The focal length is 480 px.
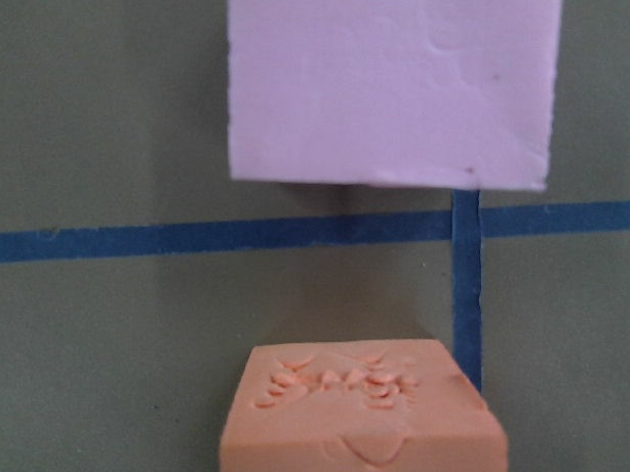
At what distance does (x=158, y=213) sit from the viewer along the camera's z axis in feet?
0.498

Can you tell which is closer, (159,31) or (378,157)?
(378,157)

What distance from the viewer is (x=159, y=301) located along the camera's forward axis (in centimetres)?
15.6

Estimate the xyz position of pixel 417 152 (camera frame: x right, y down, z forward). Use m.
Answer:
(0.020, -0.016, 0.091)

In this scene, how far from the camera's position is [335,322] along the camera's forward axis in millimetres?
157

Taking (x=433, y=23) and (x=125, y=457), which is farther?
(x=125, y=457)

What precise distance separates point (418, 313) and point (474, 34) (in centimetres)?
9.4

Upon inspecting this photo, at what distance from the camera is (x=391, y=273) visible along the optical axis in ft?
0.509

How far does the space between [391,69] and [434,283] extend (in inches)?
3.37

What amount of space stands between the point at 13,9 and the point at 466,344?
17.6cm

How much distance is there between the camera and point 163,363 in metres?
0.159

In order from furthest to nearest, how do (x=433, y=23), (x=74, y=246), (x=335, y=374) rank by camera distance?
(x=74, y=246)
(x=335, y=374)
(x=433, y=23)

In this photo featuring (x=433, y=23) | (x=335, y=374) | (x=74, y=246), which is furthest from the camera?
(x=74, y=246)

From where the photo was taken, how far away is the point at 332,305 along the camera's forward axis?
0.157 m

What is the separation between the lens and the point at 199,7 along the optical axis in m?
0.143

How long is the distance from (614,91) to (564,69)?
1.8 cm

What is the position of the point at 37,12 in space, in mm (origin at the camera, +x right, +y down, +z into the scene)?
(-83, -67, 142)

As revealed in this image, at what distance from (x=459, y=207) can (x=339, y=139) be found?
2.95 inches

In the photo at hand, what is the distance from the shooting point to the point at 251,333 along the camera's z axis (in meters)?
0.158

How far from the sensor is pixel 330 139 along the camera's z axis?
0.090 m

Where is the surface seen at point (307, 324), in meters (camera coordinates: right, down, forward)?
(-0.003, 0.029, 0.157)

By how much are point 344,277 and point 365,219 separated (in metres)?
0.020

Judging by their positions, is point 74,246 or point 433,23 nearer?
point 433,23
